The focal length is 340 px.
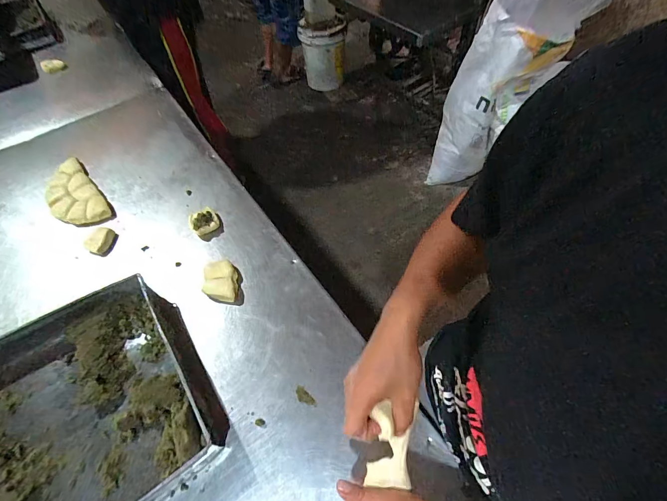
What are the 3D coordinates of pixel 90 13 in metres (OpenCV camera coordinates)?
(-0.916, -0.893, 1.288)

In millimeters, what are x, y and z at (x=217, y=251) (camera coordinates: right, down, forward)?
(-246, 3, 721)

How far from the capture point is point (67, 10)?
4.136 ft

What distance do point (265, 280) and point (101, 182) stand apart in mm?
533

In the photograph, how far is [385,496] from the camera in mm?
379

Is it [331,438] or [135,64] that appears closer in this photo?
[331,438]

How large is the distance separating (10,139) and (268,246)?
910mm

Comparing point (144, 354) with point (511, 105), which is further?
point (511, 105)

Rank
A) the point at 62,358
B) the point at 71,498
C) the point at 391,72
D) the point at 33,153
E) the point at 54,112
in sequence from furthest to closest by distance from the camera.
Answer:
the point at 391,72
the point at 54,112
the point at 33,153
the point at 62,358
the point at 71,498

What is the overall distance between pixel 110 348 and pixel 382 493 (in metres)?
0.497

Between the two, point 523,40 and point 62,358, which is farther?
point 523,40

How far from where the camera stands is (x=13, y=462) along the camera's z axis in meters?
0.512

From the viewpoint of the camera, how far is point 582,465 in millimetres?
518

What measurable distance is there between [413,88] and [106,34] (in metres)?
1.486

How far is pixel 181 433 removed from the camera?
1.628 feet

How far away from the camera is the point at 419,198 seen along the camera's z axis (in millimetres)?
1792

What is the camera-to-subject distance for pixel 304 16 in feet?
6.727

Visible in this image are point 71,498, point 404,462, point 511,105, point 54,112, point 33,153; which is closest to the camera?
point 404,462

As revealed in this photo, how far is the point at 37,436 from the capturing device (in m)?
0.537

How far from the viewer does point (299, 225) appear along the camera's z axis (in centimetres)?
161.4

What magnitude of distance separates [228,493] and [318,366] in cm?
22.0

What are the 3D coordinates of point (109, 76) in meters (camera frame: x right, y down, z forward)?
(-0.944, -0.734, 1.437)

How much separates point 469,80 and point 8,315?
1.551 m
